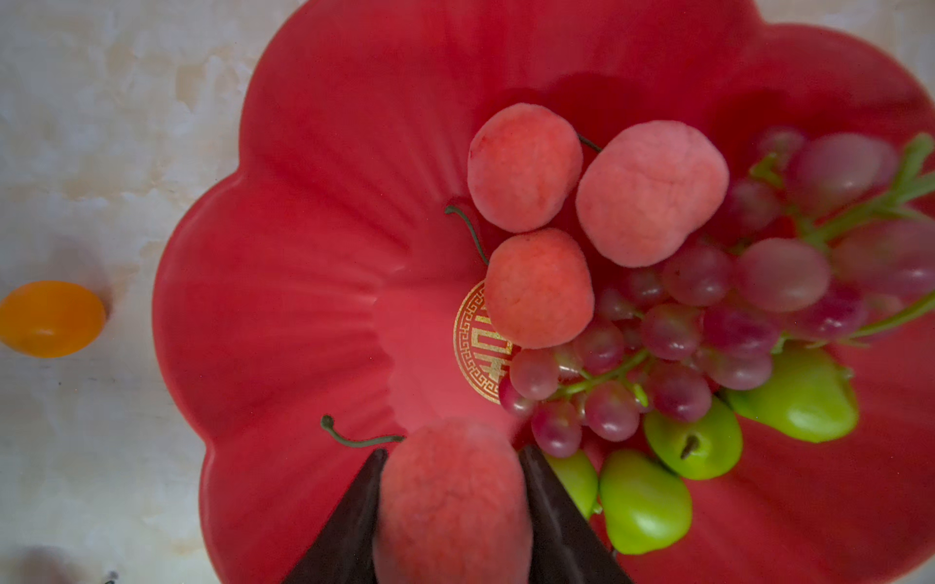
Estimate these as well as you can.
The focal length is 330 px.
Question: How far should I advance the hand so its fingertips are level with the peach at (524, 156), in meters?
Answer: 0.05 m

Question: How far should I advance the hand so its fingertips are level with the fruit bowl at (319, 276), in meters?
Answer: 0.06 m

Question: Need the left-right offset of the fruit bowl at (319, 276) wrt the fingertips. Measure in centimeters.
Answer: 6 cm to the left

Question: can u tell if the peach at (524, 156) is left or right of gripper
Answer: Right

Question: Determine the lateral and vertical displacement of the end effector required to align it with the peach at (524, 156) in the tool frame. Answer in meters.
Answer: 0.02 m to the right, 0.07 m up

